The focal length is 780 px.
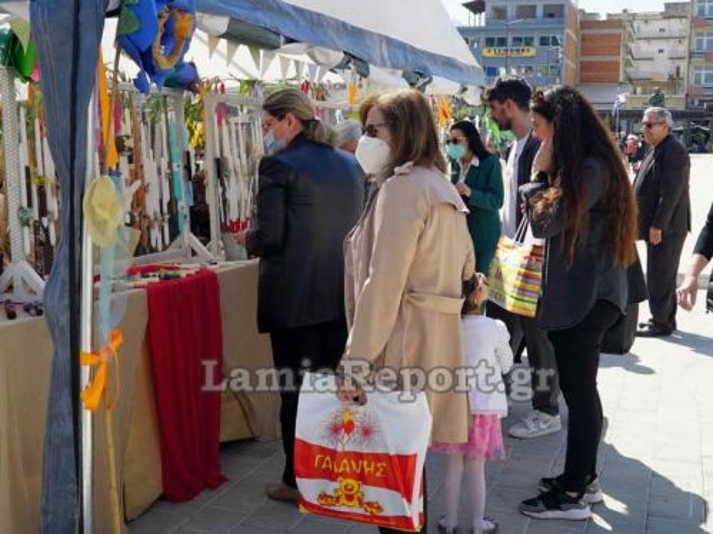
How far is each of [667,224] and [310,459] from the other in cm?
437

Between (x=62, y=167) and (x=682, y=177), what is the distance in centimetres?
485

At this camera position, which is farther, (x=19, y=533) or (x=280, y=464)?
(x=280, y=464)

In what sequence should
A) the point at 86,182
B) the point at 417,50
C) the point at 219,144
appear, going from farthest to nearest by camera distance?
the point at 417,50, the point at 219,144, the point at 86,182

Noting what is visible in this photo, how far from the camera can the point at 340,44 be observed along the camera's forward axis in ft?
12.8

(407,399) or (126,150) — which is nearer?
(407,399)

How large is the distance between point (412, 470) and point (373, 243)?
0.69 metres

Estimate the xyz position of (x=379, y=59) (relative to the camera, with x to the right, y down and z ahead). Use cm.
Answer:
(13, -118, 442)

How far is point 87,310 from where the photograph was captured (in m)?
2.34

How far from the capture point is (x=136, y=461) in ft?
10.5

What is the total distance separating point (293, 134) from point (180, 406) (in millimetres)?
1260

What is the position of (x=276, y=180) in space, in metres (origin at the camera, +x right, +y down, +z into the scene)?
(-0.31, -0.34, 3.03)

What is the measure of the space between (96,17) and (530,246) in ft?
6.71

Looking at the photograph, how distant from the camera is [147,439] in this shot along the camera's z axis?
3261 mm

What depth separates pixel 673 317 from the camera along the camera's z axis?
6435mm

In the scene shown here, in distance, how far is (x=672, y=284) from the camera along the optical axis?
628cm

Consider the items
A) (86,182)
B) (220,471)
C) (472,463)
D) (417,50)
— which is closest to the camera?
(86,182)

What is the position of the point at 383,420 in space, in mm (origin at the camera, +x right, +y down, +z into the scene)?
(82, 464, 2348)

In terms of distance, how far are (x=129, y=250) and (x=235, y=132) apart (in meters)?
2.01

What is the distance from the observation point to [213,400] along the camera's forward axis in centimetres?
357

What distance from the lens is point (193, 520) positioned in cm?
320

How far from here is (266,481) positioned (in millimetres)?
3600

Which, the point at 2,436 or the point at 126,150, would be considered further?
the point at 126,150
